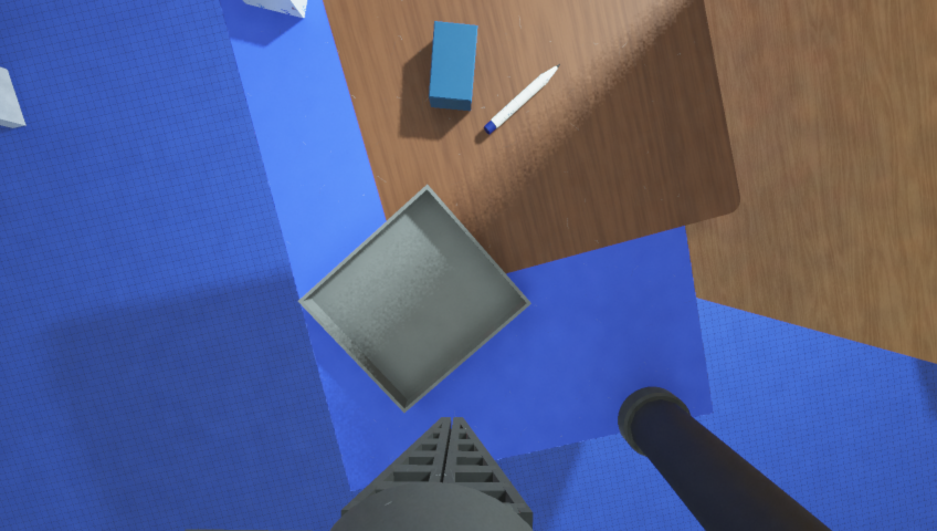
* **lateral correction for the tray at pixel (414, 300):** Left by 0.066 m.
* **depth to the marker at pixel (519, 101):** 0.404 m.
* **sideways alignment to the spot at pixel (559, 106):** Right by 0.115 m.
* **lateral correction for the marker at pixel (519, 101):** Right.
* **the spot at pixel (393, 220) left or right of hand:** Left.
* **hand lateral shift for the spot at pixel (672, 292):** Right by 0.269 m.
